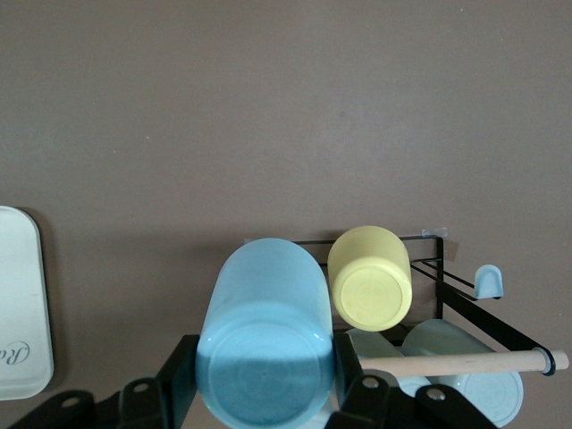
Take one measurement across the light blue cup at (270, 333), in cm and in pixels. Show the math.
Real span ≈ 5.1 cm
Endpoints: (201, 333), (332, 333)
Apparent span = 332 - 201 = 131 px
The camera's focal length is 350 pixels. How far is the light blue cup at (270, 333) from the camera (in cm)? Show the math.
Depth = focal length × real span / apparent span = 350 × 5.1 / 131 = 13.6 cm
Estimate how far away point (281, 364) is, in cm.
12.9
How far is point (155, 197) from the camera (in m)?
0.392
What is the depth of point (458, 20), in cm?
39.0
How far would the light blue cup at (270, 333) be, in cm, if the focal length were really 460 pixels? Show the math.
Depth = focal length × real span / apparent span = 460 × 5.1 / 131 = 17.9 cm
